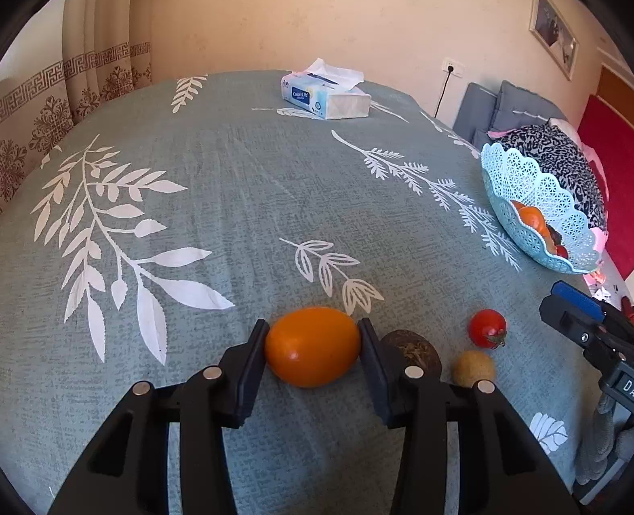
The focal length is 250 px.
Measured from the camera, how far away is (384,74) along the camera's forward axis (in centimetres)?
97.6

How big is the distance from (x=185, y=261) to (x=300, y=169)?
137 millimetres

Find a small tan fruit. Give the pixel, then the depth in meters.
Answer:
(473, 368), 0.105 meters

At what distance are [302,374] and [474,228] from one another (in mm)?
224

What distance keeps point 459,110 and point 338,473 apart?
177.3cm

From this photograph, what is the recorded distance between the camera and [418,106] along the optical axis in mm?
479

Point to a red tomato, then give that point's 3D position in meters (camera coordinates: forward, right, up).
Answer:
(487,328), at (0.127, 0.109, -0.045)

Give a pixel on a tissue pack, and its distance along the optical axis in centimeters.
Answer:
[326, 96], 28.9 centimeters

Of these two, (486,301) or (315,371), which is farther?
(486,301)

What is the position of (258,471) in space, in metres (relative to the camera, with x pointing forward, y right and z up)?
(0.079, -0.026, -0.096)

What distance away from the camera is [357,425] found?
99 mm

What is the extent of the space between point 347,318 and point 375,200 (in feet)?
0.440

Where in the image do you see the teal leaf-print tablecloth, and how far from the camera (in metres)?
[219,205], 0.181 metres

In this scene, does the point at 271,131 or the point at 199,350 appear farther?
the point at 271,131

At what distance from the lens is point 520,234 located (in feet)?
0.619

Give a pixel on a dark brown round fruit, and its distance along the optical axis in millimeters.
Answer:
(413, 351), 108 millimeters

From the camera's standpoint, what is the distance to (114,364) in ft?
0.306

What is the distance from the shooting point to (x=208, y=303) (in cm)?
13.1

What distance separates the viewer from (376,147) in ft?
0.931

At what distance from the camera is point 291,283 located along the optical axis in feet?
0.488

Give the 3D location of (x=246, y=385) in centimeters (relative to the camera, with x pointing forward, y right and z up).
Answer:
(7.5, -2.4, -4.4)

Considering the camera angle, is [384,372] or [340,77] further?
[340,77]
